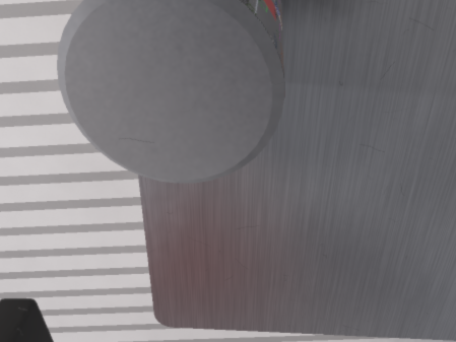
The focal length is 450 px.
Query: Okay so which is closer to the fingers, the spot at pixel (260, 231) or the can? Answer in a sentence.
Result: The can is closer.
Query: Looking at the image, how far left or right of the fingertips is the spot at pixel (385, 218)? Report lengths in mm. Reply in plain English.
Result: 76 mm right to line up with the spot at pixel (385, 218).
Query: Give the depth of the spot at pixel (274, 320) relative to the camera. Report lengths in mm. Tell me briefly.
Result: Looks like 369 mm.
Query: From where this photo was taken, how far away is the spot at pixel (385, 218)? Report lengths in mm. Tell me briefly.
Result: About 312 mm from the camera.
